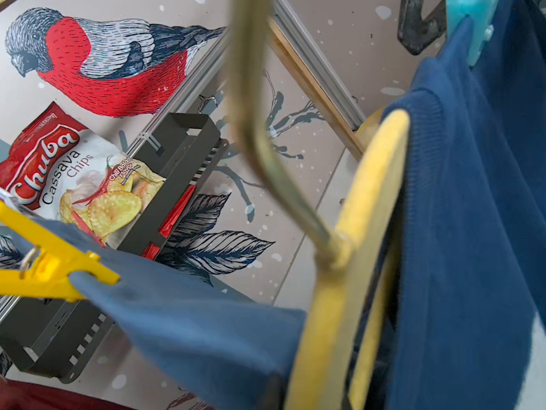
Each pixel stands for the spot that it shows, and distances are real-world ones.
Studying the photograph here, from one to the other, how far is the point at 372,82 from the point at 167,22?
20.31 inches

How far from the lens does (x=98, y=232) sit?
0.461m

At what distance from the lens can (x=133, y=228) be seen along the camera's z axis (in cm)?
45.5

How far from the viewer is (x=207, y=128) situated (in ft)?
1.722

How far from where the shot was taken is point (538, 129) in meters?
0.187

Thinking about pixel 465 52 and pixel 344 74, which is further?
pixel 344 74

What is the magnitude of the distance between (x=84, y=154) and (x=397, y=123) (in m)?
0.515

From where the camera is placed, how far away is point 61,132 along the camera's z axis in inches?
20.34

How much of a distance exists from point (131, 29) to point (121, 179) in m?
0.314

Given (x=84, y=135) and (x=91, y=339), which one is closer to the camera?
(x=91, y=339)

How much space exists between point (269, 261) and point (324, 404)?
739 millimetres

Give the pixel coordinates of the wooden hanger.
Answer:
(334, 308)

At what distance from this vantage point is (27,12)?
0.540 m

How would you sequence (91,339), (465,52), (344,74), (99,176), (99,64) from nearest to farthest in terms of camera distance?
(465,52) < (91,339) < (99,176) < (99,64) < (344,74)

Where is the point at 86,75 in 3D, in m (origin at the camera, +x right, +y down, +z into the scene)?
(-0.326, -0.213, 0.589)

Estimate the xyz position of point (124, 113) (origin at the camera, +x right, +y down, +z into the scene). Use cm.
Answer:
(-27.7, -16.2, 62.7)

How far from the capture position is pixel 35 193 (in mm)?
493

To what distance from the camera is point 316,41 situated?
2.732 ft
